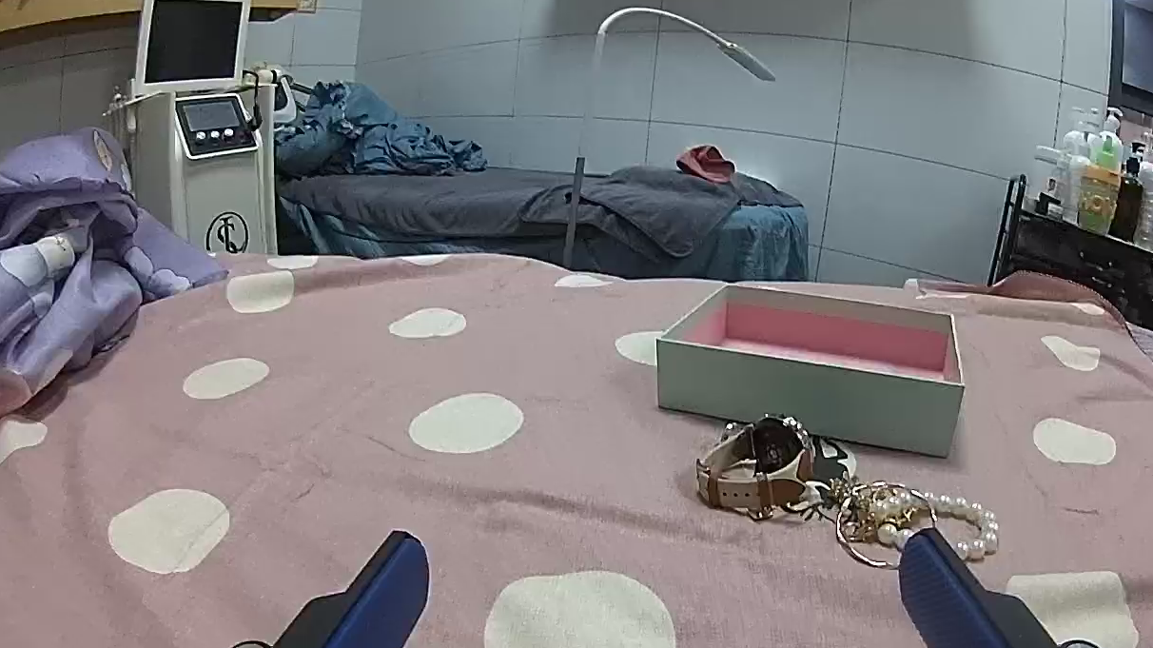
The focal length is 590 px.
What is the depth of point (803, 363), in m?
0.348
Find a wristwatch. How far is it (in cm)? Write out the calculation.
Location: (769, 448)
Edges: (697, 483), (812, 456)
Size in the image = sqrt((812 - 697)^2 + (483 - 456)^2) = 118 px
True size ≈ 6.1 cm
Depth = focal length * true size / size in the image = 590 * 6.1 / 118 = 30.5 cm
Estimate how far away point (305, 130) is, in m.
1.590
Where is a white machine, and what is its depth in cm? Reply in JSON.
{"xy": [204, 126], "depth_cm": 101.2}
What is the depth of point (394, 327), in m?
0.477
